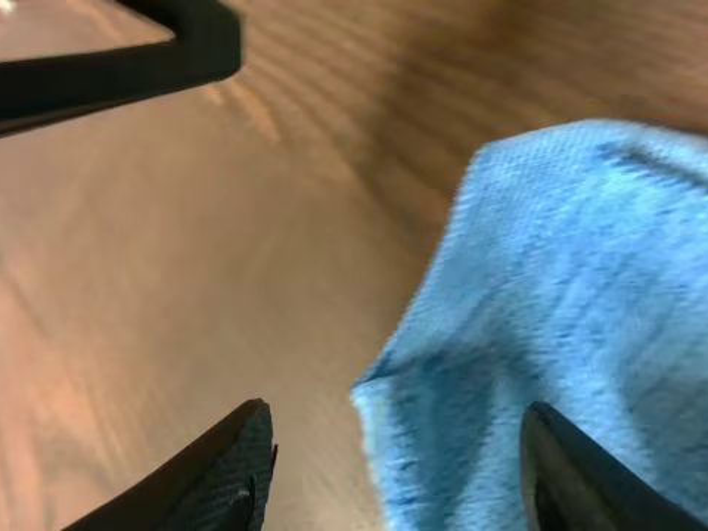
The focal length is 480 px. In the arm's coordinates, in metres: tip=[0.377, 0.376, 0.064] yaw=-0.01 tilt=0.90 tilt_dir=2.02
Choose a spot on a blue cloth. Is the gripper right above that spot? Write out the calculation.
Blue cloth: pixel (643, 294)
Where the gripper would land: (496, 438)
Error right in the picture ≈ 0.048 m
Error up in the picture ≈ 0.041 m
Picture right, in the arm's axes = (cos(yaw), sin(yaw)) = (cos(-0.01), sin(-0.01)) = (1.000, -0.010)
Picture up, in the arm's axes = (-sin(yaw), cos(yaw)) = (0.010, 1.000)
Move = error right × picture right + error up × picture up = 0.048 × (1.000, -0.010) + 0.041 × (0.010, 1.000) = (0.048, 0.041) m
Target = tip + move = (0.377, 0.376) + (0.048, 0.041) = (0.425, 0.417) m
Length of the move = √(0.048² + 0.041²) = 0.063 m
Lined up (within 0.02 m)? 0.063 ≥ 0.02, so no
